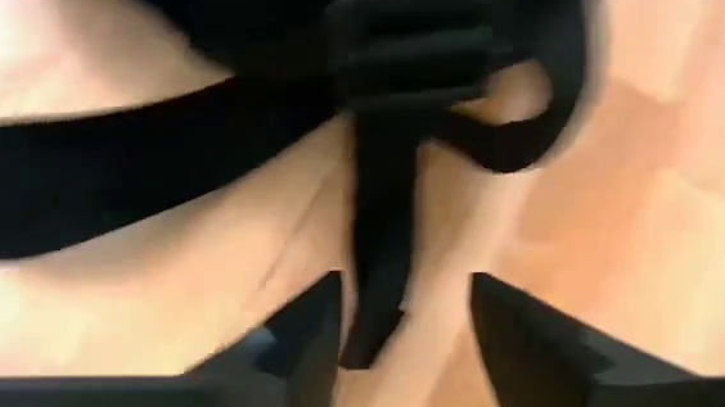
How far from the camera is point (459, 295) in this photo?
0.166 metres

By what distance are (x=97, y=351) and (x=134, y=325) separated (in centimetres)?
1.6

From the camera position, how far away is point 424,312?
0.536ft

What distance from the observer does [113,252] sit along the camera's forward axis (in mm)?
174

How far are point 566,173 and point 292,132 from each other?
0.411 feet

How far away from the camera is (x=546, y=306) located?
8.2cm

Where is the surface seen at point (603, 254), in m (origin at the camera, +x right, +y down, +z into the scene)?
(0.101, 0.022, 0.171)

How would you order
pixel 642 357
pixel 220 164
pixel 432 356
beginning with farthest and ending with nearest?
pixel 220 164 > pixel 432 356 > pixel 642 357

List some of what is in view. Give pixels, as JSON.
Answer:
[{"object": "loose black strap", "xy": [382, 258]}]

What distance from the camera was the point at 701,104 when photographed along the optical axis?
19.6 cm

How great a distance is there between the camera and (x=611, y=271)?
0.168 metres

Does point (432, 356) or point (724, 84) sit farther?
point (724, 84)

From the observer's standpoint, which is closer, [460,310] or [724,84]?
[460,310]

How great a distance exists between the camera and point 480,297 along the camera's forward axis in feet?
0.317

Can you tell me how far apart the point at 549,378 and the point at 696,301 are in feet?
0.473

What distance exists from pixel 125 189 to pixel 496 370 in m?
0.166

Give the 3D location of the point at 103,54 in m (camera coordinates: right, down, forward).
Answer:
(-0.125, -0.072, 0.204)

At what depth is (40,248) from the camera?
6.87 inches
